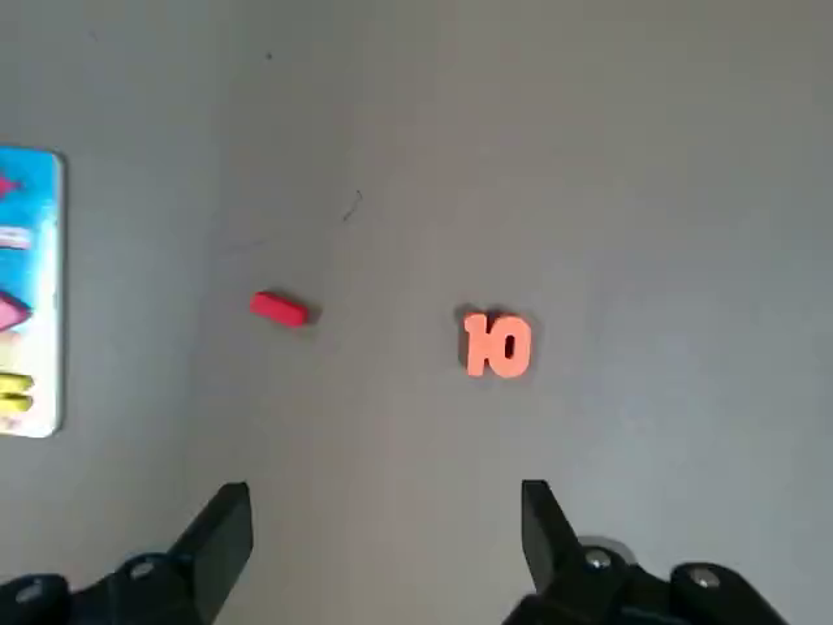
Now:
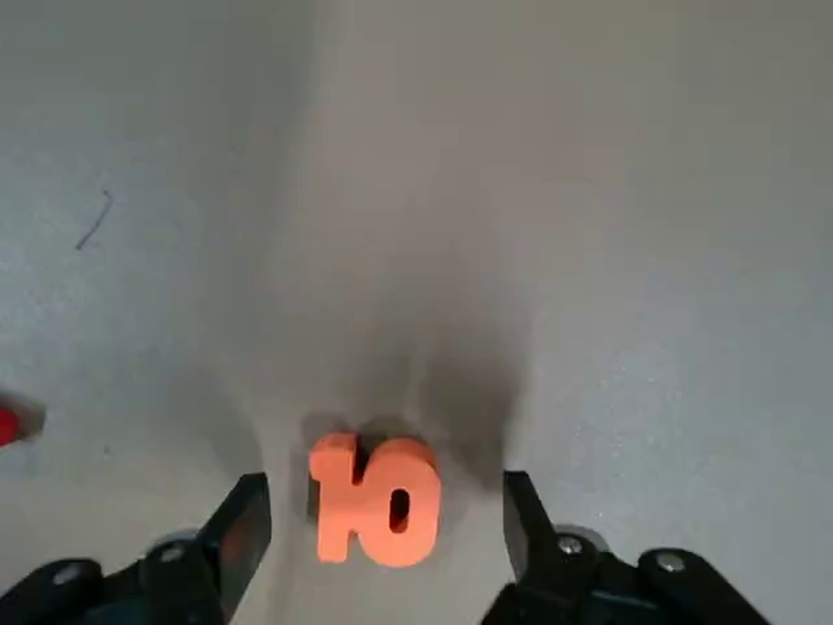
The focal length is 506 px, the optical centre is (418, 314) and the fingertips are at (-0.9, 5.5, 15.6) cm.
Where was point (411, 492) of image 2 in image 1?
[516, 336]
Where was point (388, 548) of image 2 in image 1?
[504, 366]
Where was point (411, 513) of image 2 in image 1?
[516, 347]
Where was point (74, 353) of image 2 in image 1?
[338, 275]
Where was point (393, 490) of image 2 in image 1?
[506, 335]
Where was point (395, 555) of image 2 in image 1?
[507, 370]
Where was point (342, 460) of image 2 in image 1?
[481, 321]
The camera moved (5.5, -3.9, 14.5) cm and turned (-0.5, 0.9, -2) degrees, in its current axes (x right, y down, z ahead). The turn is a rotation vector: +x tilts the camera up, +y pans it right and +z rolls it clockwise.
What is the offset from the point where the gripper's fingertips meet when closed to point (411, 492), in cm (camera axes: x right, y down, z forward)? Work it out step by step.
In image 1: (516, 336)
Lens distortion: small
Corrected for the turn = (516, 336) rotated by (0.5, -0.9, 2) degrees = (507, 335)
Shift in y = 335 - 492 = -157 px
Pixels from centre = 335 - 314 = 21 px
Depth = (focal length * move down - pixels from centre * move ahead) / shift = (506 * (-3.9) - 21 * 14.5) / (-157) = (-1973.4 - 304.5) / (-157) = -2277.9 / (-157) = 14.5 cm
Right of the camera = (x - centre x) * depth / focal length = (411 - 418) * 14.5 / 506 = -0.2 cm
Down from the camera = (y - centre y) * depth / focal length = (492 - 314) * 14.5 / 506 = 5.1 cm
From the fingertips = (right, down, depth) - fingertips = (-0.2, 5.1, 14.5) - (-0.9, 5.5, 15.6) = (0.7, -0.4, -1.1) cm
Between the fingers? yes
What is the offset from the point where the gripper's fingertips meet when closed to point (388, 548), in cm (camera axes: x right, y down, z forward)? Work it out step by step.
In image 1: (504, 366)
Lens distortion: small
Corrected for the turn = (504, 366) rotated by (0.5, -0.9, 2) degrees = (494, 364)
Shift in y = 364 - 548 = -184 px
Pixels from centre = 364 - 314 = 50 px
Depth = (focal length * move down - pixels from centre * move ahead) / shift = (506 * (-3.9) - 50 * 14.5) / (-184) = (-1973.4 - 725) / (-184) = -2698.4 / (-184) = 14.7 cm
Right of the camera = (x - centre x) * depth / focal length = (388 - 418) * 14.7 / 506 = -0.9 cm
Down from the camera = (y - centre y) * depth / focal length = (548 - 314) * 14.7 / 506 = 6.8 cm
From the fingertips = (right, down, depth) - fingertips = (-0.9, 6.8, 14.7) - (-0.9, 5.5, 15.6) = (0.0, 1.3, -0.9) cm
Between the fingers? maybe
